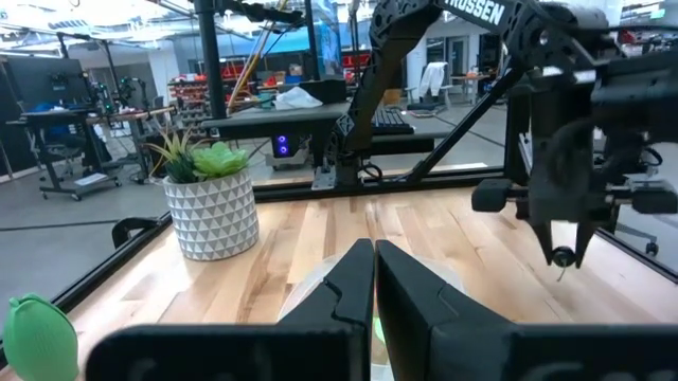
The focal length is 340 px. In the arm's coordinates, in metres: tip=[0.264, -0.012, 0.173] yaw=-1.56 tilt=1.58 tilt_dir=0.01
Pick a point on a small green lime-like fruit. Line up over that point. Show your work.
Small green lime-like fruit: pixel (38, 337)
Where the gripper would land: below the image
Error right in the image ≈ -0.300 m
Error up in the image ≈ 0.149 m
Image right, in the arm's axes = (cos(yaw), sin(yaw)) = (cos(-1.56), sin(-1.56)) = (0.011, -1.000)
Image up, in the arm's axes = (-sin(yaw), cos(yaw)) = (1.000, 0.011)
Move = error right × image right + error up × image up = -0.300 × (0.011, -1.000) + 0.149 × (1.000, 0.011) = (0.146, 0.302) m
New position = tip + move = (0.264, -0.012) + (0.146, 0.302) = (0.410, 0.290) m
Distance to move = √(0.146² + 0.302²) = 0.335 m
Lined up to begin with (within 0.02 m)? 0.335 ≥ 0.02, so no
